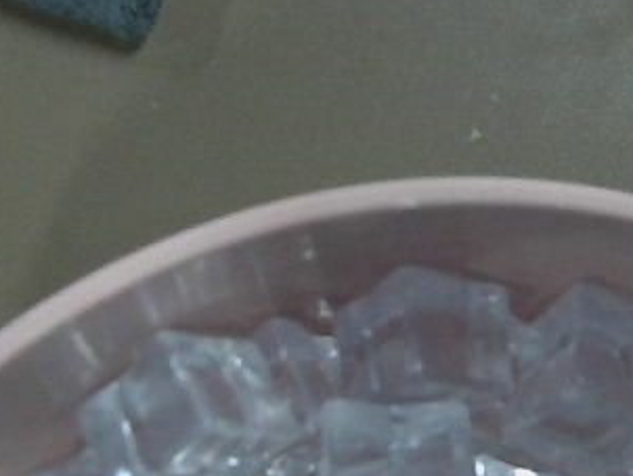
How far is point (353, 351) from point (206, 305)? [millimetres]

The distance from point (353, 351) to point (206, 305) is 28 millimetres.

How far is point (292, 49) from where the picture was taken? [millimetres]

From the lens, point (292, 49) is about 228 millimetres away.

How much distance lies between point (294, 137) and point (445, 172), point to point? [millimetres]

Going straight from point (294, 137) to point (445, 172) covers 36 millimetres.

